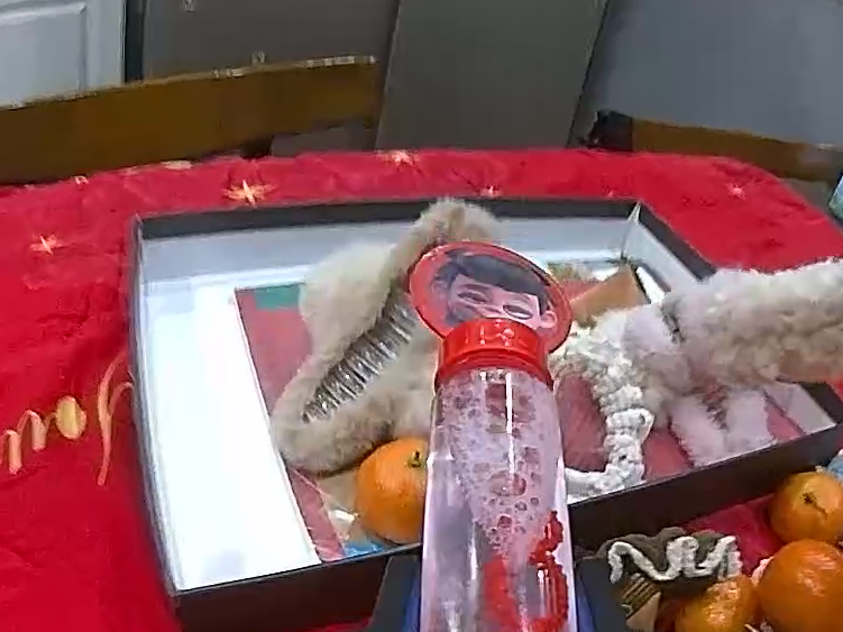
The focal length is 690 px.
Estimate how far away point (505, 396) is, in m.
0.121
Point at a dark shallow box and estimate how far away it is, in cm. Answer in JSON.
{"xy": [183, 344], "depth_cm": 29.0}
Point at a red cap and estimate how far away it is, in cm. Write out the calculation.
Pixel: (476, 344)
Edges: (441, 349), (544, 352)
Span in the image = √((544 - 441)² + (352 - 349)²) = 103 px
Physical span ≈ 1.9 cm
Distance = focal length × physical span / span in the image = 690 × 1.9 / 103 = 12.7 cm
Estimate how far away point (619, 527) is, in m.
0.252
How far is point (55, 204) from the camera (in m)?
0.358
